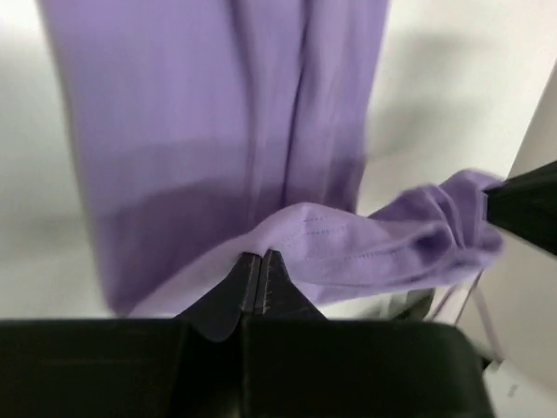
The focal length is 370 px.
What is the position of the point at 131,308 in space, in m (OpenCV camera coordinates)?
(-0.097, 0.066, 0.238)

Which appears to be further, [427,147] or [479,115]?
[479,115]

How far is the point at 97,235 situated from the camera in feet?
0.68

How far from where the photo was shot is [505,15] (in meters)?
0.39

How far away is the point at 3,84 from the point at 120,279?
4.82 inches

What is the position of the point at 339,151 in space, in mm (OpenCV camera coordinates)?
(50, -47, 305)

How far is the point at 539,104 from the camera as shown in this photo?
57.2 cm

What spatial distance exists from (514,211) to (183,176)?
8.42 inches

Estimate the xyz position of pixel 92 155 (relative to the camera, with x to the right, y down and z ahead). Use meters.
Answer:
(-0.095, -0.027, 0.186)

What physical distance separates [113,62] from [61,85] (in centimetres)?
2.6

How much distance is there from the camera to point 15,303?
19.4 centimetres

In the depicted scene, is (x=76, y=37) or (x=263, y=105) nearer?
(x=76, y=37)

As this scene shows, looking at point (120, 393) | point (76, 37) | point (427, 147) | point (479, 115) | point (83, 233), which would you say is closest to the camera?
point (120, 393)

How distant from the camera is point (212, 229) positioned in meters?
0.25

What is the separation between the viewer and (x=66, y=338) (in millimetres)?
33

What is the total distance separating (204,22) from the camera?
0.629 ft

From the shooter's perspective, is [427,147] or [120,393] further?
[427,147]

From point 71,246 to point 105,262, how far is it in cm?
2.3

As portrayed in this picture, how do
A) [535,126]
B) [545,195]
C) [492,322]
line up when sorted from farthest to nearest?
[492,322], [535,126], [545,195]

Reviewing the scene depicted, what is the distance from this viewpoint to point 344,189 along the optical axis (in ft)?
1.09

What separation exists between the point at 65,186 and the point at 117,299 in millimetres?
83

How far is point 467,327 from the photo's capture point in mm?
809

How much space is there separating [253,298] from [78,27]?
0.471ft
